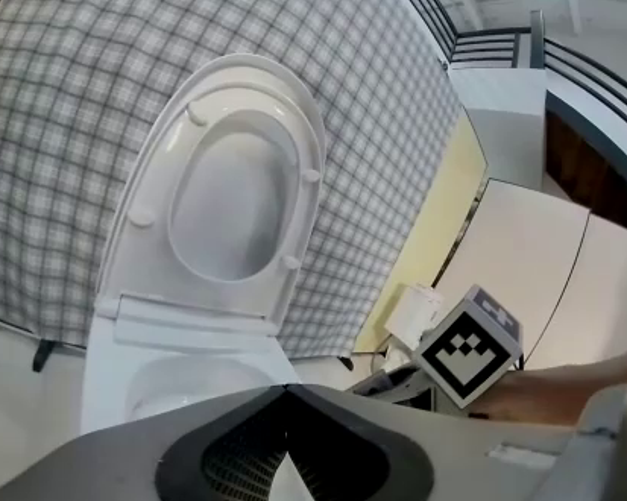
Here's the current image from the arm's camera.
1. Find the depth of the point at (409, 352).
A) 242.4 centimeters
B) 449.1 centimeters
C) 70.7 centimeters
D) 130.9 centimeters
D)
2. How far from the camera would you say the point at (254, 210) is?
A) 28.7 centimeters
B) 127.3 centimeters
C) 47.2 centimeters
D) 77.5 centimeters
C)
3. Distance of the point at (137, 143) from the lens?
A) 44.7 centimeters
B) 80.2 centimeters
A)
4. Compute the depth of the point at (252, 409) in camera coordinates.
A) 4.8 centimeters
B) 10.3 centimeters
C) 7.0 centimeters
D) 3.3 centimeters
C)
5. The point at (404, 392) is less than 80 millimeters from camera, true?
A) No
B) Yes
A)
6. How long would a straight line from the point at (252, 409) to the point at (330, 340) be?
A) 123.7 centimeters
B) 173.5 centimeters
A)
